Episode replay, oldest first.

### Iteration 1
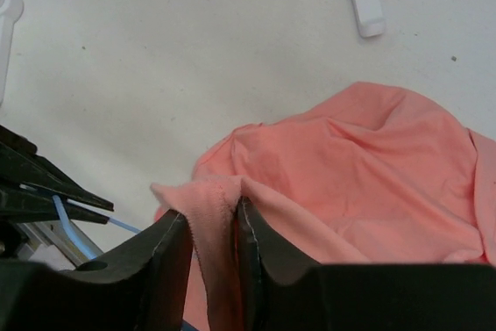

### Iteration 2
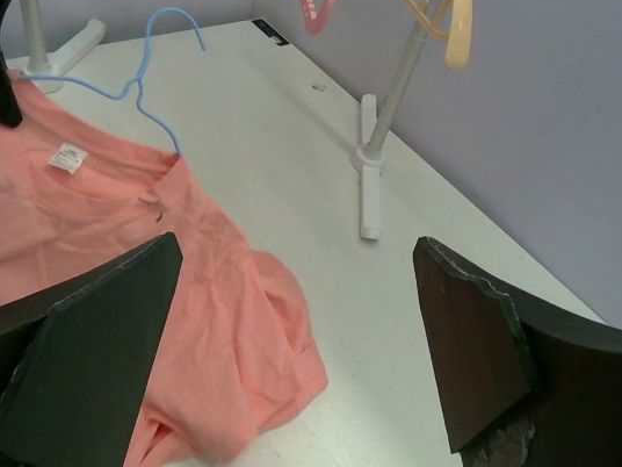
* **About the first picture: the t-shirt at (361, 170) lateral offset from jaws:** 6.4in to the right
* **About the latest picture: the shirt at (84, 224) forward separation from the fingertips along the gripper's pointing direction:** 6.6in
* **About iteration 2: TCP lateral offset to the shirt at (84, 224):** 8.5in to the left
